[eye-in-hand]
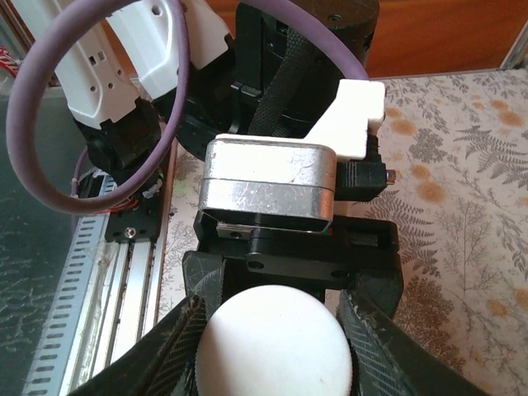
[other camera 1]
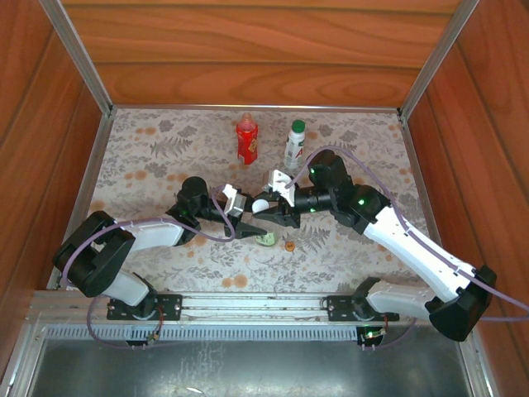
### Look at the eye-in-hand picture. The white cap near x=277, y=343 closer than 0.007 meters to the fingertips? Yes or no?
no

